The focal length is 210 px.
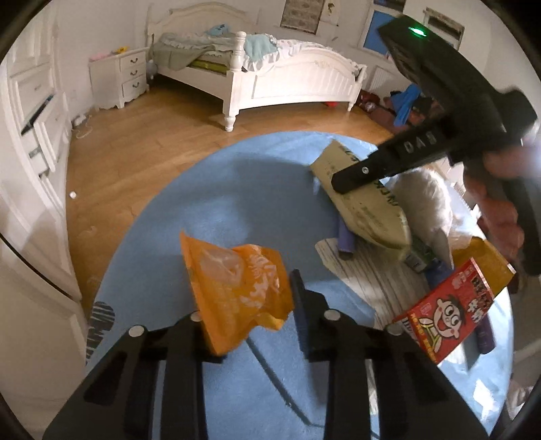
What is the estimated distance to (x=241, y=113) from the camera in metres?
1.552

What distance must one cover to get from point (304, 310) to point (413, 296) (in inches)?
5.23

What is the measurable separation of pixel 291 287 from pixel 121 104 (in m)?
2.338

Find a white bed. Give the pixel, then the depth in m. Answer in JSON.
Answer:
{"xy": [271, 74], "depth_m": 1.181}

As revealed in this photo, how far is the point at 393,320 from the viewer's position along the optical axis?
0.128 m

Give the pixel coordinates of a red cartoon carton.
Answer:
(446, 315)

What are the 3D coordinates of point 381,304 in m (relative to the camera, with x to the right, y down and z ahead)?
(0.093, 0.062, 0.140)

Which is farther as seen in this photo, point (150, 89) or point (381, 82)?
point (381, 82)

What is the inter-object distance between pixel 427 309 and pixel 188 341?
0.467ft

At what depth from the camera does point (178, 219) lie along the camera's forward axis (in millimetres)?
147

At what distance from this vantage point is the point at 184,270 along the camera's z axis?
4.97 inches

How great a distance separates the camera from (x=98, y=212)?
0.753m

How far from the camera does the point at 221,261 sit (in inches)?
3.97

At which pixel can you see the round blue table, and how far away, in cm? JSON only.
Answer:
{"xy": [237, 190], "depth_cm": 17.7}

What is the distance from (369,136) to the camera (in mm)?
1839

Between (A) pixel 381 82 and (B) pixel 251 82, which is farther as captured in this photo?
(A) pixel 381 82

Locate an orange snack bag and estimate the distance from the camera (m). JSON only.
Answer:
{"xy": [237, 288], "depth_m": 0.094}

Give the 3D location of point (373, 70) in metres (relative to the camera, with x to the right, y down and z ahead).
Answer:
(1.741, -2.513, 2.343)

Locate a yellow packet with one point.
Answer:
(484, 264)

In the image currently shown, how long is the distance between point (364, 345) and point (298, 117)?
1967mm

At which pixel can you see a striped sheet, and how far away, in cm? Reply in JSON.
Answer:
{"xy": [372, 274], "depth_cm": 15.5}

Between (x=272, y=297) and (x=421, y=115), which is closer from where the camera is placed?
(x=272, y=297)

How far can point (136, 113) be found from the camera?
4.585 ft
